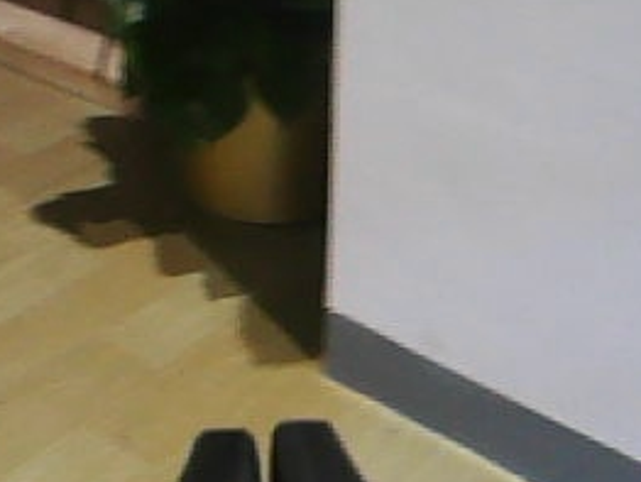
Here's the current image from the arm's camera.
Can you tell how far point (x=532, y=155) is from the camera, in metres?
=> 1.282 m.
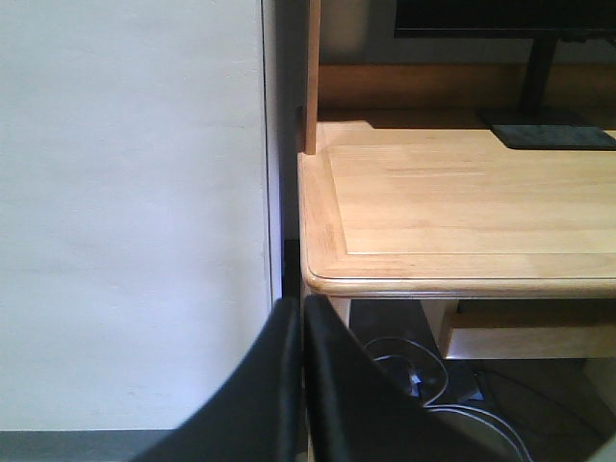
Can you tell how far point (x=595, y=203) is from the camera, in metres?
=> 0.583 m.
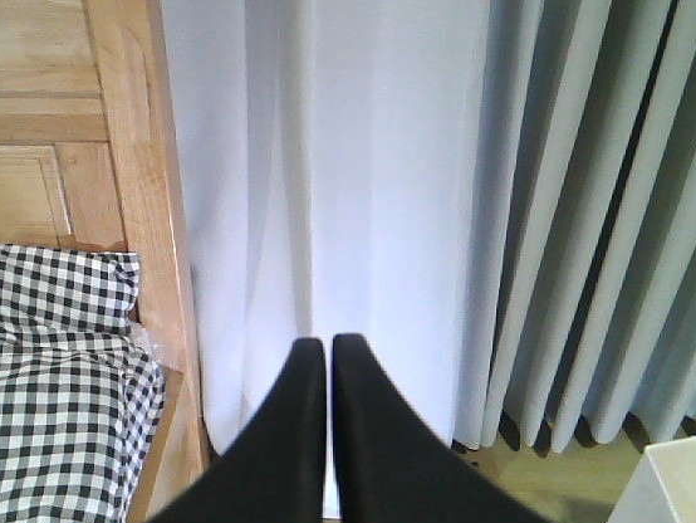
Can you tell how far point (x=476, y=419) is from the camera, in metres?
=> 1.221 m.
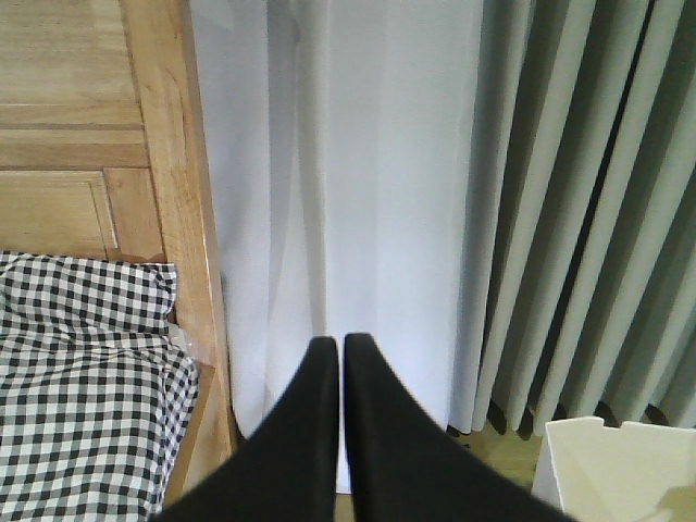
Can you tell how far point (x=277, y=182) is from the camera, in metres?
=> 0.866 m.
